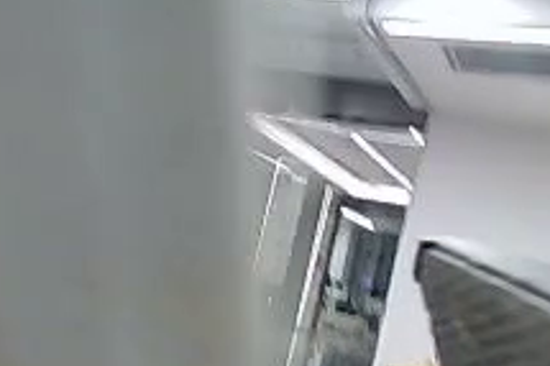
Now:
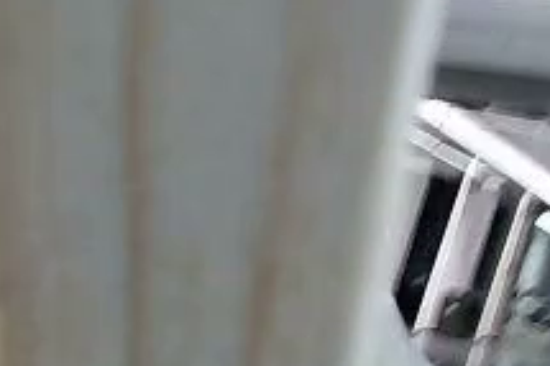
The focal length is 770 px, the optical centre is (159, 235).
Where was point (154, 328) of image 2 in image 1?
moved
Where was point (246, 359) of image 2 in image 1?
moved
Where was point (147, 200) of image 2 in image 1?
moved
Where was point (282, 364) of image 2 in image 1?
moved
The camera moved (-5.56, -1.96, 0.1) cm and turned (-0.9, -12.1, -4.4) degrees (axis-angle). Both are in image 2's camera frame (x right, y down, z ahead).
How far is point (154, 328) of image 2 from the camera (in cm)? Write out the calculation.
Match in image 1: it moved, so can't triangulate
Depth by eye ≈ 5.2 cm
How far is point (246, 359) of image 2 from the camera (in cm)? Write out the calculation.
Match in image 1: it moved, so can't triangulate
Depth by eye ≈ 5.2 cm
